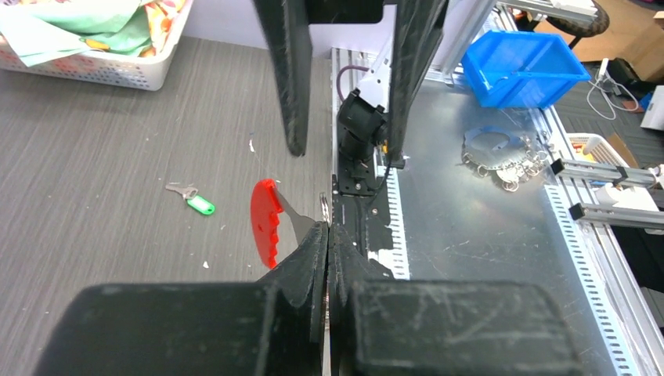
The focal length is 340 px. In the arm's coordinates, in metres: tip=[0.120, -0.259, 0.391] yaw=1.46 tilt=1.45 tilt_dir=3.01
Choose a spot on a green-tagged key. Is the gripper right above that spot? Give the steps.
Green-tagged key: pixel (196, 203)
Spot straight below the gripper: (283, 352)
Offset right in the picture ≈ -0.156 m
Offset up in the picture ≈ 0.212 m
Picture right, in the arm's axes = (cos(yaw), sin(yaw)) = (cos(1.46), sin(1.46)) = (0.111, 0.994)
Picture up, in the arm's axes = (-sin(yaw), cos(yaw)) = (-0.994, 0.111)
Move = offset right * picture right + offset up * picture up = -0.156 * (0.111, 0.994) + 0.212 * (-0.994, 0.111) = (-0.228, -0.132) m
New position = tip + move = (0.120, -0.259) + (-0.228, -0.132) = (-0.108, -0.391) m
Length of the move = sqrt((-0.228)^2 + (-0.132)^2) = 0.263 m
Lined up (within 0.02 m)? 0.263 >= 0.02, so no
